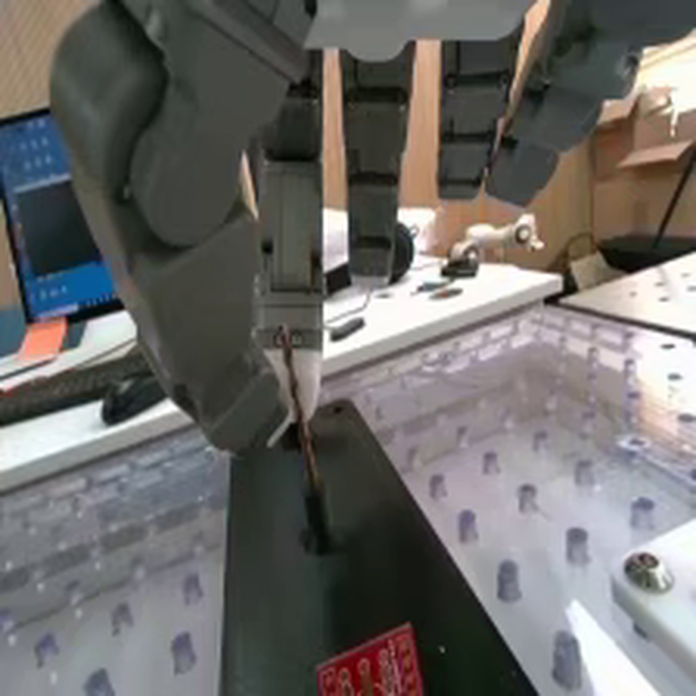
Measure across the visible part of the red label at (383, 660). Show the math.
Real size ≈ 1.6 cm
Edges: (330, 660), (414, 660)
Apparent size = 414 - 330 = 84 px
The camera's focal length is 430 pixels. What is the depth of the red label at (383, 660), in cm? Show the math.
Depth = focal length × real size / apparent size = 430 × 1.6 / 84 = 8.2 cm
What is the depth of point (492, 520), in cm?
14.9
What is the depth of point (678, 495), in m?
0.138
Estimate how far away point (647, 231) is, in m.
2.576
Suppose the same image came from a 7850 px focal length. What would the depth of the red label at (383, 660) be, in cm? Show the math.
Depth = focal length × real size / apparent size = 7850 × 1.6 / 84 = 149.5 cm
